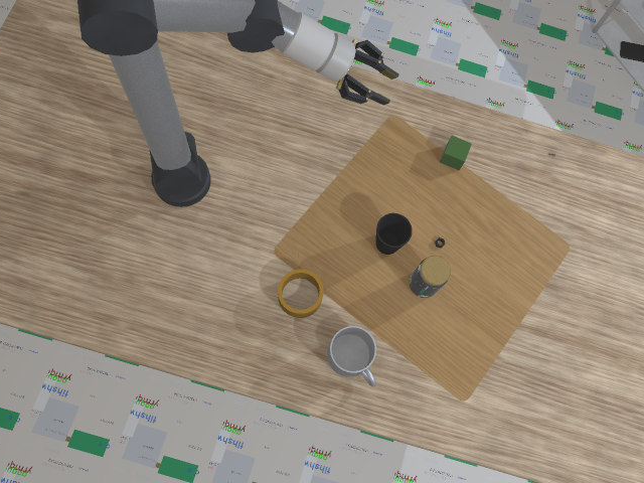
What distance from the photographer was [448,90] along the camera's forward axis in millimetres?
2298

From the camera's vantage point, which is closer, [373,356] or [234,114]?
[373,356]

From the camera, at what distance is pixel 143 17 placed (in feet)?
2.514

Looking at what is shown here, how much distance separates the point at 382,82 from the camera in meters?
1.460

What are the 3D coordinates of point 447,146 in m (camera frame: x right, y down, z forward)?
(0.278, -0.211, 1.367)

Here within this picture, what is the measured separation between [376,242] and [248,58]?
21.04 inches

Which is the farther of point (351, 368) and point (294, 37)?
point (351, 368)

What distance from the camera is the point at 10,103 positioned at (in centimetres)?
139.2

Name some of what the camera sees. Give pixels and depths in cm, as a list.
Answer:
- jar (430,276): 120.1 cm
- mug (352,353): 126.5 cm
- block (455,153): 136.1 cm

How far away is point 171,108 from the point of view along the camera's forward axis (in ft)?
3.384

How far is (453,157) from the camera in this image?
1360 mm

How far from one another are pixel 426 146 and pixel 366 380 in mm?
549

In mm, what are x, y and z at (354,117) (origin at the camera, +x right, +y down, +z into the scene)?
(75, -285, 1428)

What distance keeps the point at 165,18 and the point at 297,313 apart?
0.613m

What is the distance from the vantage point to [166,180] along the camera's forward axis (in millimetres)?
1221

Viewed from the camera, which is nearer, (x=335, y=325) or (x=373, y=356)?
(x=373, y=356)

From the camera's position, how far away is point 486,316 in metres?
1.306

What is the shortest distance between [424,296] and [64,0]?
1.061m
